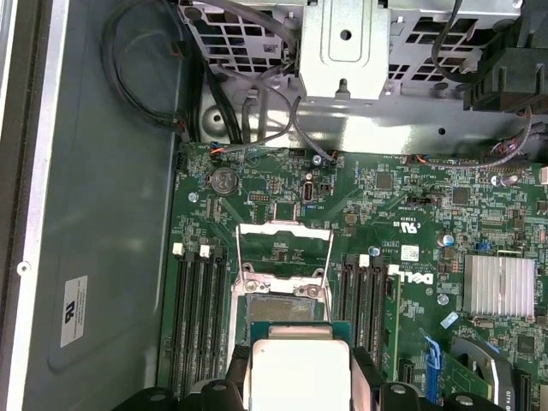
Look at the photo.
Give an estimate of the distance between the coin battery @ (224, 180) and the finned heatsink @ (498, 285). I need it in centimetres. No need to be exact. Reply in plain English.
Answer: The distance is about 21 centimetres.
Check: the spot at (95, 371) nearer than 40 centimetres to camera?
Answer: yes
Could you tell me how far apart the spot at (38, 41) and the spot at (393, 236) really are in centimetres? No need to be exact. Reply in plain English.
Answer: Straight line: 24 centimetres.
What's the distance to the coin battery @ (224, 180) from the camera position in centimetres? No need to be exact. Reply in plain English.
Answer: It's about 26 centimetres away.
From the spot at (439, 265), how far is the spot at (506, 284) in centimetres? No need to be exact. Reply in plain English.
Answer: That's roughly 5 centimetres.
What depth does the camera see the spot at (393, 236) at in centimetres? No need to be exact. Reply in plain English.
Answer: Roughly 26 centimetres.
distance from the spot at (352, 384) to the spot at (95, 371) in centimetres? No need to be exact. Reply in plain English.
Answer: About 14 centimetres, straight-line.
